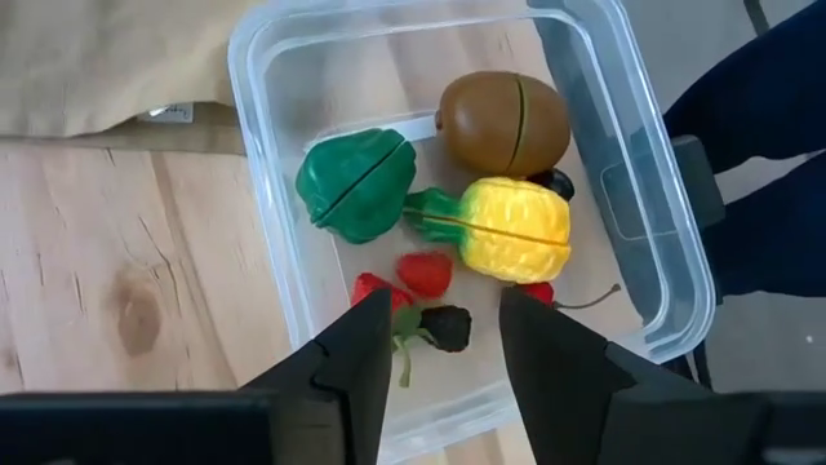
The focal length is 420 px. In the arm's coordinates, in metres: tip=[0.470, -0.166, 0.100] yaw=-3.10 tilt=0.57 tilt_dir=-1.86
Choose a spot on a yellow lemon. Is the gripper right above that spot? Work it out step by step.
Yellow lemon: at (518, 231)
Spot straight below the gripper: (401, 312)
Offset right in the picture ≈ 0.048 m
Offset up in the picture ≈ 0.034 m
Picture right, in the arm's axes = (cos(yaw), sin(yaw)) = (cos(-3.10), sin(-3.10)) = (-0.999, -0.042)
Picture up, in the arm's axes = (-sin(yaw), cos(yaw)) = (0.042, -0.999)
Move = offset right × picture right + offset up × picture up = 0.048 × (-0.999, -0.042) + 0.034 × (0.042, -0.999) = (-0.047, -0.036) m
Target = tip + move = (0.470, -0.166) + (-0.047, -0.036) = (0.423, -0.202) m
Distance to move = √((-0.047)² + (-0.036)²) = 0.059 m
Lined up (within 0.02 m)? 0.059 ≥ 0.02, so no
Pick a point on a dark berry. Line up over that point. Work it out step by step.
Dark berry: at (449, 327)
Spot straight below the gripper: (401, 312)
Offset right in the picture ≈ 0.025 m
Offset up in the picture ≈ -0.008 m
Picture right, in the arm's axes = (cos(yaw), sin(yaw)) = (cos(-3.10), sin(-3.10)) = (-0.999, -0.042)
Picture up, in the arm's axes = (-sin(yaw), cos(yaw)) = (0.042, -0.999)
Move = offset right × picture right + offset up × picture up = 0.025 × (-0.999, -0.042) + (-0.008) × (0.042, -0.999) = (-0.025, 0.007) m
Target = tip + move = (0.470, -0.166) + (-0.025, 0.007) = (0.445, -0.159) m
Distance to move = √((-0.025)² + 0.007²) = 0.026 m
Lined up before the move (within 0.02 m)? 0.026 ≥ 0.02, so no
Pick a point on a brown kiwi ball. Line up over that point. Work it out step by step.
Brown kiwi ball: at (502, 123)
Spot straight below the gripper: (401, 312)
Offset right in the picture ≈ 0.044 m
Offset up in the picture ≈ 0.084 m
Picture right, in the arm's axes = (cos(yaw), sin(yaw)) = (cos(-3.10), sin(-3.10)) = (-0.999, -0.042)
Picture up, in the arm's axes = (-sin(yaw), cos(yaw)) = (0.042, -0.999)
Move = offset right × picture right + offset up × picture up = 0.044 × (-0.999, -0.042) + 0.084 × (0.042, -0.999) = (-0.040, -0.086) m
Target = tip + move = (0.470, -0.166) + (-0.040, -0.086) = (0.430, -0.252) m
Distance to move = √((-0.040)² + (-0.086)²) = 0.095 m
Lined up before the move (within 0.02 m)? 0.095 ≥ 0.02, so no
